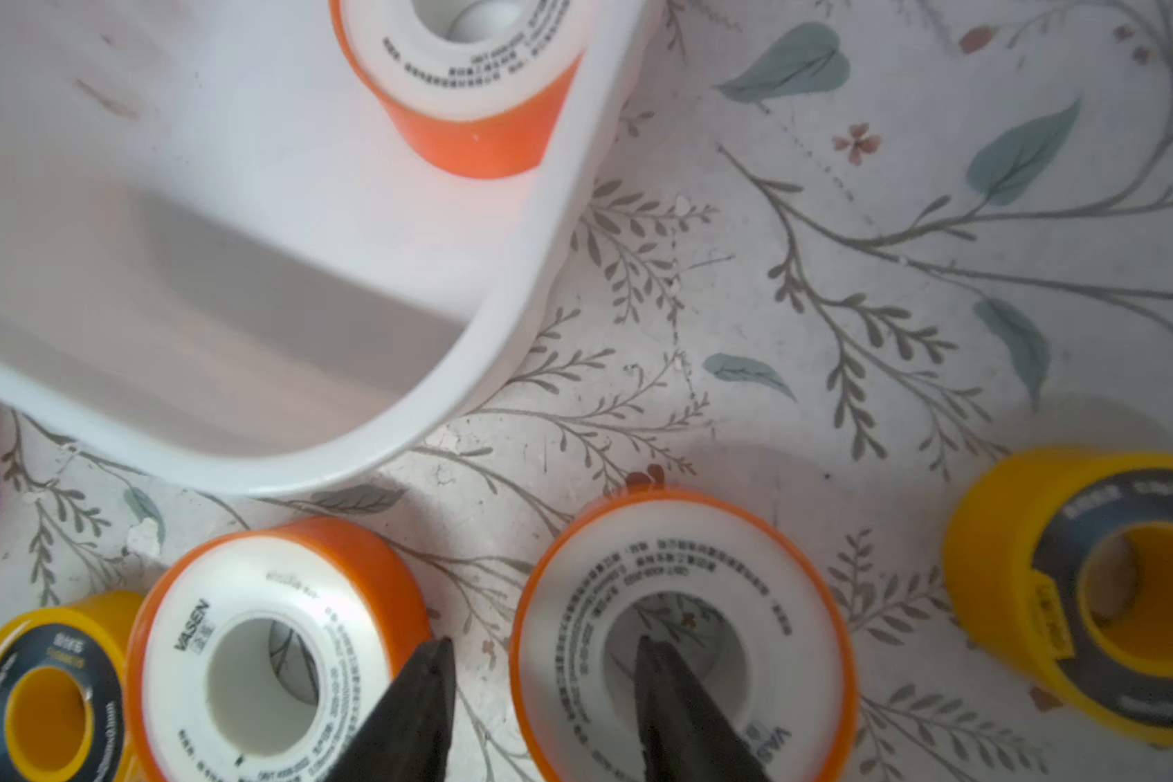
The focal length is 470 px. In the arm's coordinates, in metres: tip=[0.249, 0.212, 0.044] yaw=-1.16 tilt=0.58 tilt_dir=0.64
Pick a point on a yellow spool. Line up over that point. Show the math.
Yellow spool: at (1062, 511)
Where the gripper would land: (549, 656)
Error right in the picture ≈ 0.108 m
Error up in the picture ≈ 0.029 m
Picture right, in the arm's axes = (cos(yaw), sin(yaw)) = (cos(-1.16), sin(-1.16)) = (0.399, -0.917)
Picture up, in the arm's axes = (-sin(yaw), cos(yaw)) = (0.917, 0.399)
Move = error right * picture right + error up * picture up = 0.108 * (0.399, -0.917) + 0.029 * (0.917, 0.399) = (0.070, -0.087) m
Goal = tip + move = (0.249, 0.212) + (0.070, -0.087) = (0.319, 0.125) m
Length of the move = sqrt(0.070^2 + (-0.087)^2) = 0.112 m
Lined up before moving (within 0.02 m)? 0.112 >= 0.02, so no
